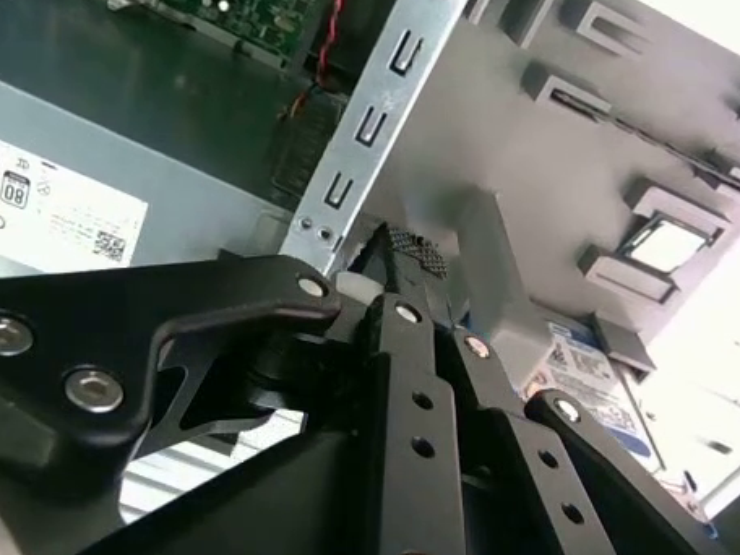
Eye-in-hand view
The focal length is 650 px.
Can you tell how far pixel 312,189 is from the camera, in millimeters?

That's 196 millimeters.

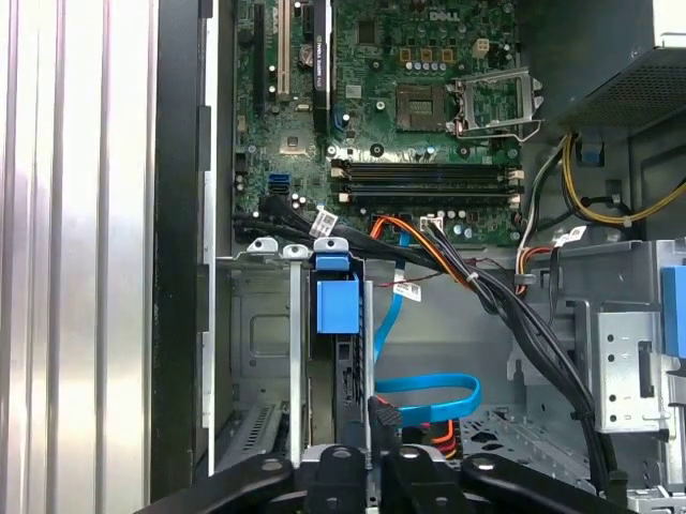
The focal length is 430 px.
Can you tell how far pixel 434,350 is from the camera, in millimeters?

That's 373 millimeters.

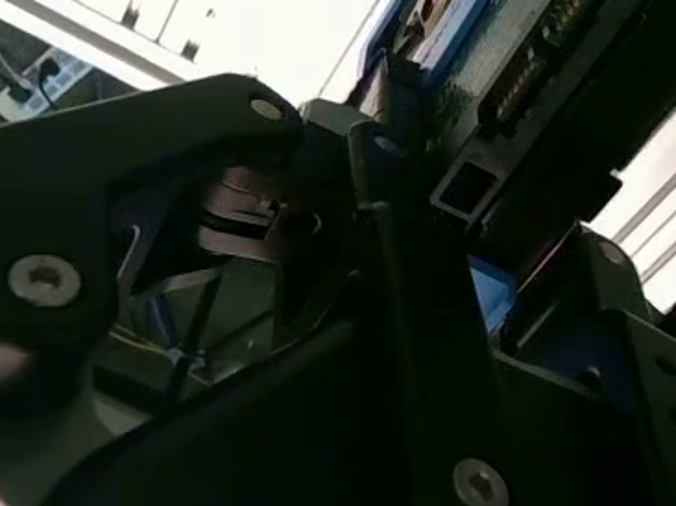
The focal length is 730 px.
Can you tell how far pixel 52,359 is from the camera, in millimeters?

That's 71 millimeters.

